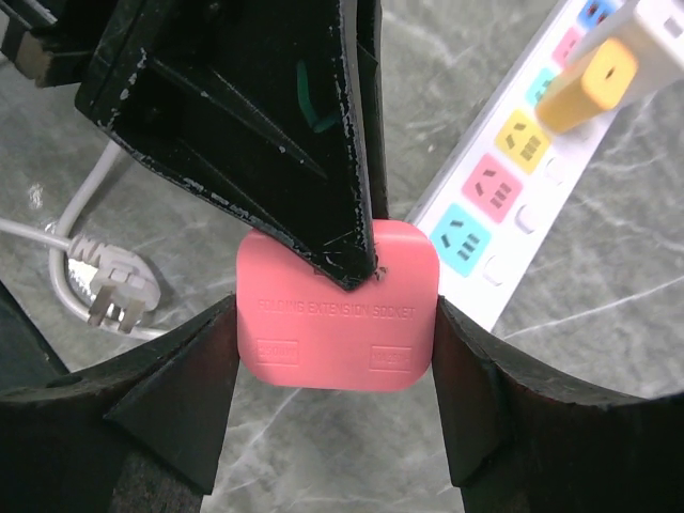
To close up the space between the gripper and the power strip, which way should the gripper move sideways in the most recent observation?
right
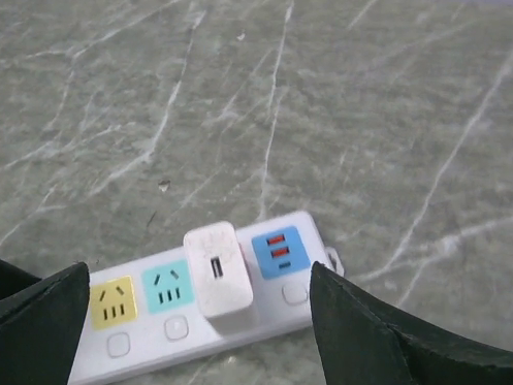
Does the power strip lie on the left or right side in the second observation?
left
